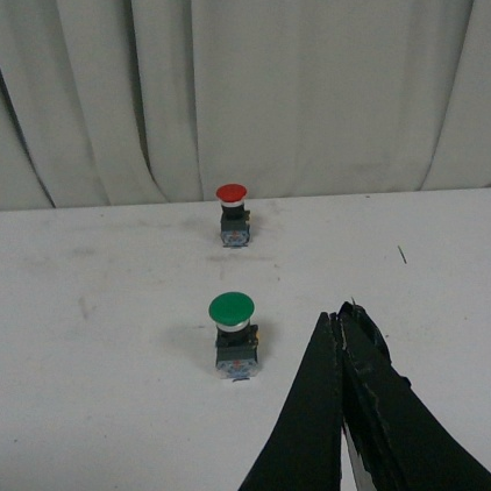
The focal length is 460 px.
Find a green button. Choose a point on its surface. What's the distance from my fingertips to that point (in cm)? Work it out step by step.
Where the fingertips would meet: pixel (315, 321), depth ≈ 10.0 cm
Green button: pixel (233, 307), depth ≈ 40.6 cm
Ahead = object depth − fingertip depth = 40.6 − 10.0 = 30.6 cm
Right of the fingertips ≈ -4.8 cm
Down from the fingertips ≈ 5.6 cm
Straight-line distance = √(ahead² + right² + down²) = √(30.6² + (-4.8)² + 5.6²) = 31.5 cm
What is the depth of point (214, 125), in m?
0.655
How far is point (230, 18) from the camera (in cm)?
57.2
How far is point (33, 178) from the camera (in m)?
0.694
